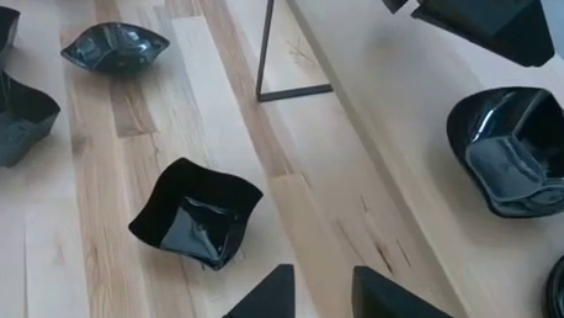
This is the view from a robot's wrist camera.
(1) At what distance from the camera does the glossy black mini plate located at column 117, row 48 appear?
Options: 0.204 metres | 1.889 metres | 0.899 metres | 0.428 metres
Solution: 0.428 metres
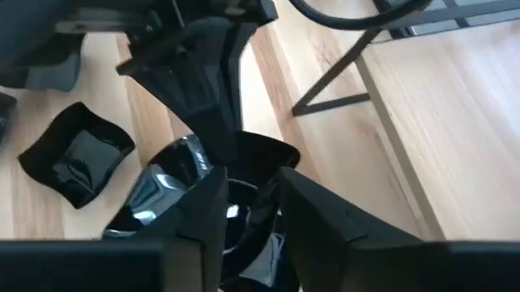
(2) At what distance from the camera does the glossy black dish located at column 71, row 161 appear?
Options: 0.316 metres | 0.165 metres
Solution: 0.316 metres
